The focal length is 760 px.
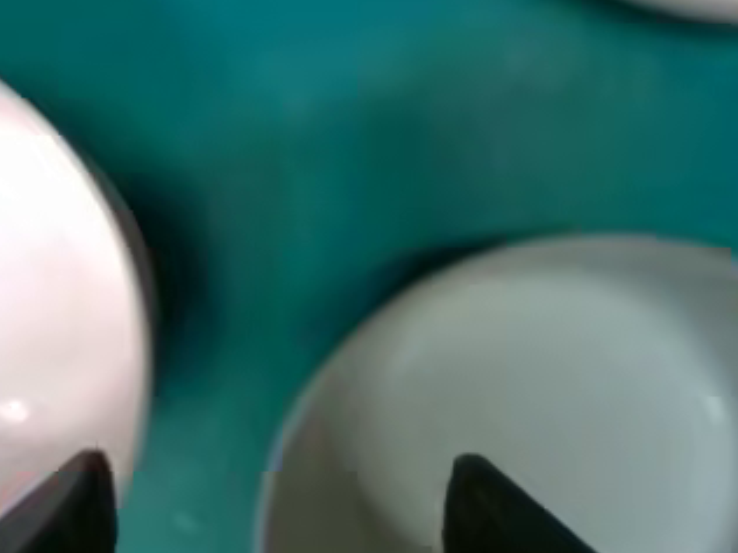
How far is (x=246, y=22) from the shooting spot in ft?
0.581

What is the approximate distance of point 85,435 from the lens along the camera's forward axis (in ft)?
0.598

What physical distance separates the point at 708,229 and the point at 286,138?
0.328ft

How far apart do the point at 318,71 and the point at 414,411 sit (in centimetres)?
8.4

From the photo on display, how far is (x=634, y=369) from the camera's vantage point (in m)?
0.180

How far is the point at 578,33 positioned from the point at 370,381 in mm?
93

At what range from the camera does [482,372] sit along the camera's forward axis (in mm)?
180

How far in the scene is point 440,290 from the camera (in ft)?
0.558

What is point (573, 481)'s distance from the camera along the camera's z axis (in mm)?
186

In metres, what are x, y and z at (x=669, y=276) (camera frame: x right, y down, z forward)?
(0.062, 0.000, 0.167)

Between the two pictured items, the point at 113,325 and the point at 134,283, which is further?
the point at 113,325

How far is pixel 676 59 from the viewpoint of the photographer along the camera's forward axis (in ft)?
0.585

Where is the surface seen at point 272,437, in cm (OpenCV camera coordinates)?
(-2.5, 4.0, 19.2)

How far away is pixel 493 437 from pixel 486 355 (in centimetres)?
2.0

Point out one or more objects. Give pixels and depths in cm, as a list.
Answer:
- pale green-white bowl (634, 430): 18.3 cm

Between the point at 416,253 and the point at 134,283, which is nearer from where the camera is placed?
the point at 134,283

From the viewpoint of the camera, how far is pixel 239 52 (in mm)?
178
